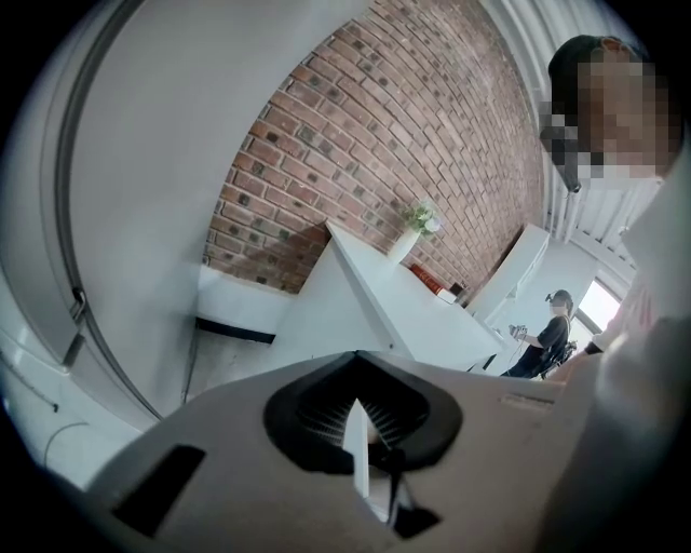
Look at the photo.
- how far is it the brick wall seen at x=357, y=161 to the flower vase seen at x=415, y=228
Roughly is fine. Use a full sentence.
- The actual distance between the brick wall seen at x=357, y=161 and the flower vase seen at x=415, y=228 is close to 36 cm.
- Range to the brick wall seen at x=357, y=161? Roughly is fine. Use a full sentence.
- The camera sees the brick wall seen at x=357, y=161 at a depth of 55 cm.
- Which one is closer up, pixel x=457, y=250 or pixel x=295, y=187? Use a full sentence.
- Looking at pixel x=457, y=250 and pixel x=295, y=187, the camera sits closer to pixel x=295, y=187.
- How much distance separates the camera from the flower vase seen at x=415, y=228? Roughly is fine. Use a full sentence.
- Judging by eye, the flower vase seen at x=415, y=228 is 66 cm from the camera.
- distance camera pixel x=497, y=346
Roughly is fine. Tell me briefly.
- The camera is separated from pixel x=497, y=346 by 75 cm.
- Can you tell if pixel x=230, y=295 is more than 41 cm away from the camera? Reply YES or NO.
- YES
